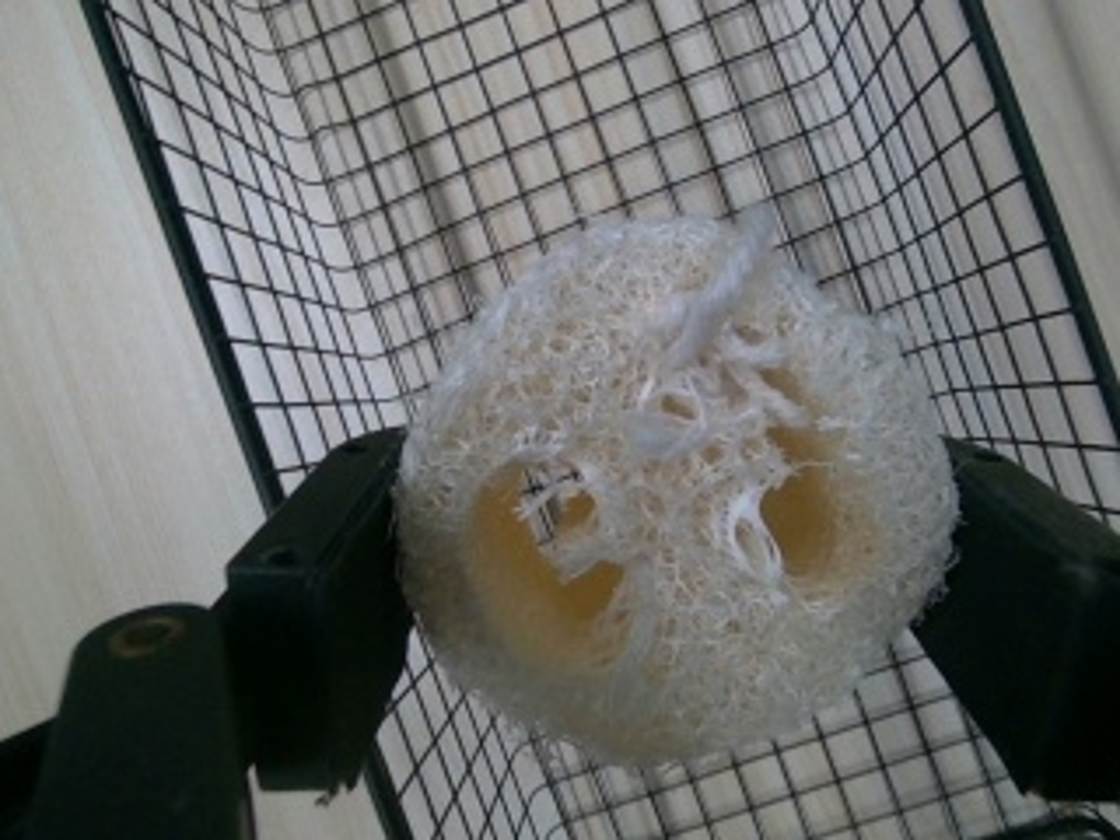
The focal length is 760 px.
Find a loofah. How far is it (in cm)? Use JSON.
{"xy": [673, 491], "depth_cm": 7.2}
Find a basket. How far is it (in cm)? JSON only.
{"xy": [386, 145], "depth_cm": 21.5}
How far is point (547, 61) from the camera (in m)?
0.21
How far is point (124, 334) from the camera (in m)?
0.22
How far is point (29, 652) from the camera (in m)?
0.23
